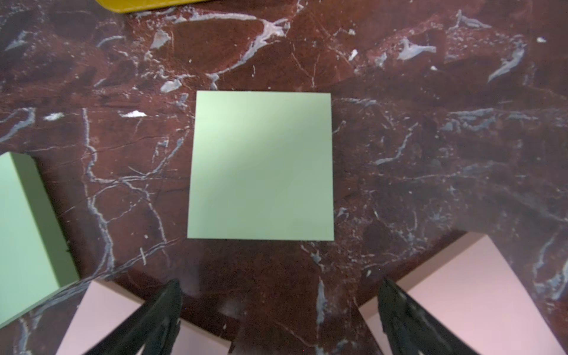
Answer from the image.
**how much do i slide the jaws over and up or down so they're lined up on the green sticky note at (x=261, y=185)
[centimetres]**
left by 1.1 cm; up by 3.1 cm

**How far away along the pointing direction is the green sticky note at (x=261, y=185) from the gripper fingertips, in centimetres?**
3.7 cm

